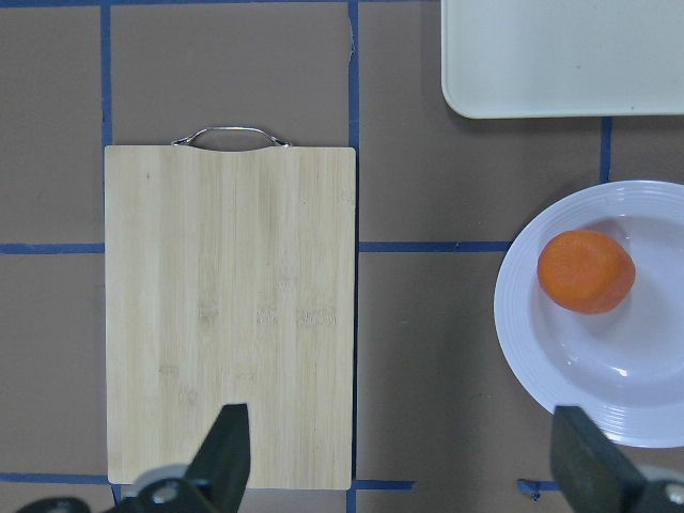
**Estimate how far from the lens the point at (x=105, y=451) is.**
About 506 millimetres

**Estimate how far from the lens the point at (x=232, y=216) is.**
About 477 millimetres

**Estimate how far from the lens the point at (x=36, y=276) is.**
About 499 millimetres

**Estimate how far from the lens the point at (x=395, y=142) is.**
About 479 millimetres

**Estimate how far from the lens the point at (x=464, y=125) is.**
About 477 millimetres

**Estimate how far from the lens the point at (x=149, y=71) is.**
About 483 millimetres

